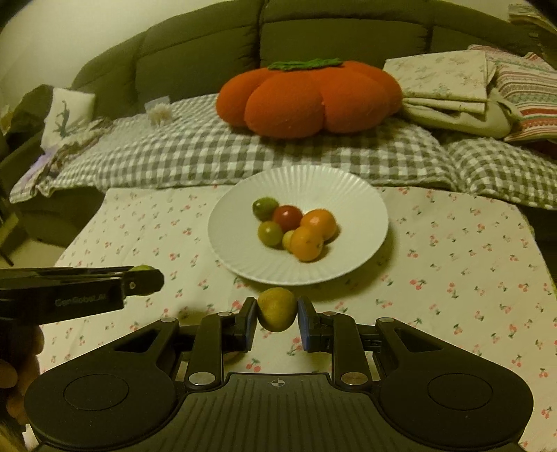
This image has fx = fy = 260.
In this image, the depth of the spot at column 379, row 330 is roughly 8.5 cm.
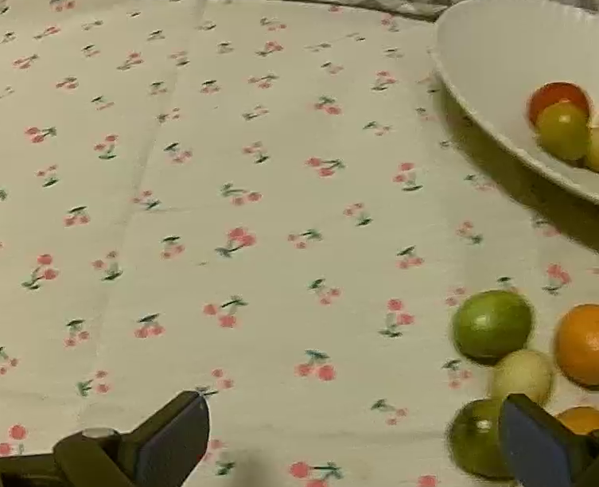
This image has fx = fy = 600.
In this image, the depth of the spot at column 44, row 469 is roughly 9.0 cm.
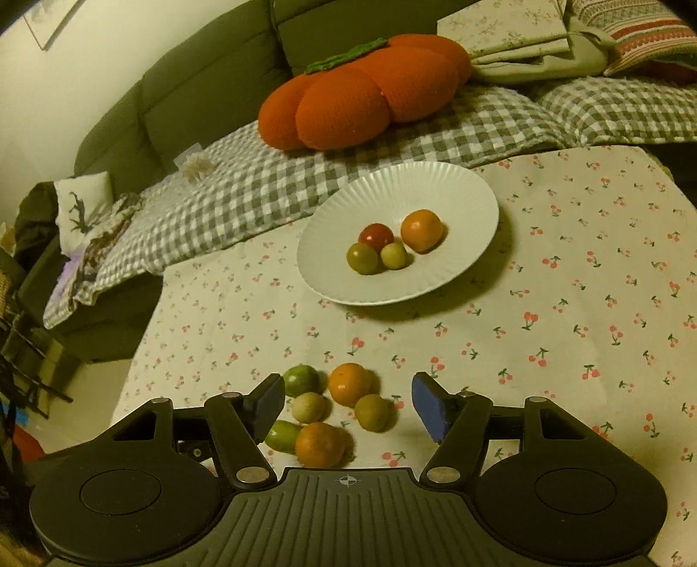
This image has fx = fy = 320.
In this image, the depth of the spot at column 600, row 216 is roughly 25.3 cm.
